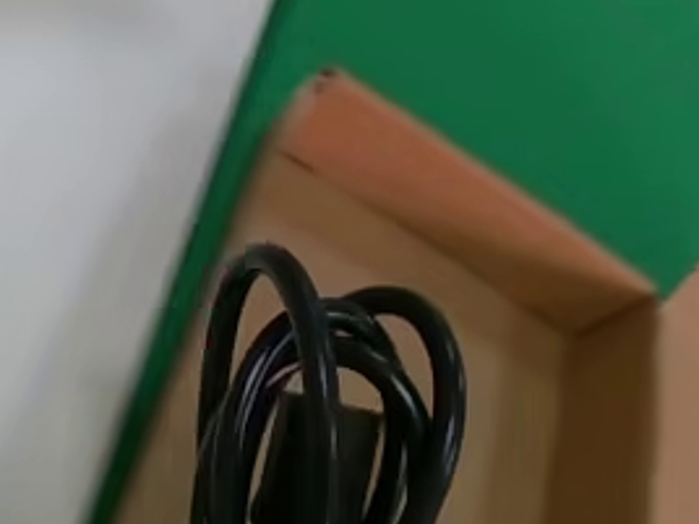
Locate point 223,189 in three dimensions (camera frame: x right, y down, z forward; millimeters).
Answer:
(-50, -29, 401)

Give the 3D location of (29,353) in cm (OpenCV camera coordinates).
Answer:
(-10.5, 3.0, 32.6)

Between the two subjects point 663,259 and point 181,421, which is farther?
point 663,259

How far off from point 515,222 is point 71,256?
18.8cm

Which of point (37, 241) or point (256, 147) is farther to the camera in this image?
point (256, 147)

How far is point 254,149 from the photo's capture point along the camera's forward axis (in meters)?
0.421

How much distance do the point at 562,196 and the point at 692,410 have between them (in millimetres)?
132

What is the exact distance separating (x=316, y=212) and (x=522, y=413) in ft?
0.414

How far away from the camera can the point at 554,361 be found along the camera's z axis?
477 mm

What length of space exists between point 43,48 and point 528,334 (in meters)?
0.246

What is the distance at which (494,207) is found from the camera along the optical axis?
43.3 cm

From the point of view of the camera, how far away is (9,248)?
336 millimetres

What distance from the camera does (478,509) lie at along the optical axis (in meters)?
0.418

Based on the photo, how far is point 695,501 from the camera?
42.7 cm

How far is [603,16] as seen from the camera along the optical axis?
0.618m

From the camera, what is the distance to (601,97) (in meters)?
0.583

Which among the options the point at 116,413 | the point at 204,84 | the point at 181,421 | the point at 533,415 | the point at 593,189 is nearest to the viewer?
the point at 181,421

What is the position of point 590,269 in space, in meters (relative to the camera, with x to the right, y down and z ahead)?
(0.102, 0.004, 0.451)

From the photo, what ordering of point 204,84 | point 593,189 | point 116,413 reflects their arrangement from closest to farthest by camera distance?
point 116,413 → point 204,84 → point 593,189

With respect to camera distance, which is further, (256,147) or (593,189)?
(593,189)

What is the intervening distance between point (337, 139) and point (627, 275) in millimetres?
139

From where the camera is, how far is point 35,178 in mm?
353

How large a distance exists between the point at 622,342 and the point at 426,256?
0.304ft
